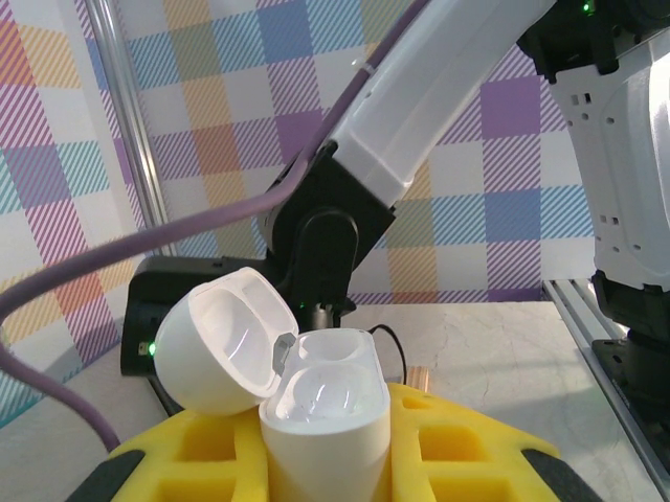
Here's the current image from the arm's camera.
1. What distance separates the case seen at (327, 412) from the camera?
around 0.065 m
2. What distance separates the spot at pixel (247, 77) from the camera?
around 0.737 m
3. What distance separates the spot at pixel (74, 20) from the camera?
around 0.711 m
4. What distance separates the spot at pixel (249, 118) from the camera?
around 0.761 m
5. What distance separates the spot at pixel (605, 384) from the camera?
around 0.437 m
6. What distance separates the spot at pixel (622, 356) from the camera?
around 0.464 m
